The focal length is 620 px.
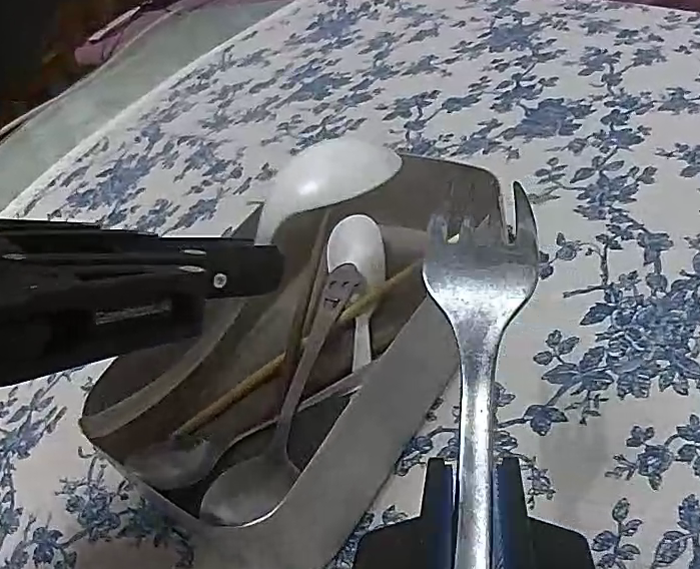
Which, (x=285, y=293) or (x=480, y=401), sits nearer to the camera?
(x=480, y=401)

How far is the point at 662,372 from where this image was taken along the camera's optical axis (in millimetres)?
246

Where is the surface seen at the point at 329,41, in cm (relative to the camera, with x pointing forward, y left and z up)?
(64.9, 3.0, 26.8)

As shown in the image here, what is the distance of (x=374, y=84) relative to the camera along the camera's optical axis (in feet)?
1.747

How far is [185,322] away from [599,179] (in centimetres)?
28.2

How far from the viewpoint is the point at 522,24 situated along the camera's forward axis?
56.3cm

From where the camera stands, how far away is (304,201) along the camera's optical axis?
24.5cm

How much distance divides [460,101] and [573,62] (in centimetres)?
11.2

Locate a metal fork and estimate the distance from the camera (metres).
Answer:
(482, 271), 0.147 metres

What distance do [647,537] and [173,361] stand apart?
8.97 inches

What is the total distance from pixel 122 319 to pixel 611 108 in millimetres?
386

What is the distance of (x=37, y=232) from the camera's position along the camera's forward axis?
0.182 meters

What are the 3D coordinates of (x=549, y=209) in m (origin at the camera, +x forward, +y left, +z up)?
(0.344, -0.115, 0.045)

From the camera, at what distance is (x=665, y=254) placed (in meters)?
0.293

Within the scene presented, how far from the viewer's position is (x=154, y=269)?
165 millimetres

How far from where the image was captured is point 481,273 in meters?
0.146

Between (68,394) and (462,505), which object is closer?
(462,505)

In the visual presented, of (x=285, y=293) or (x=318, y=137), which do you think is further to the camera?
(x=318, y=137)
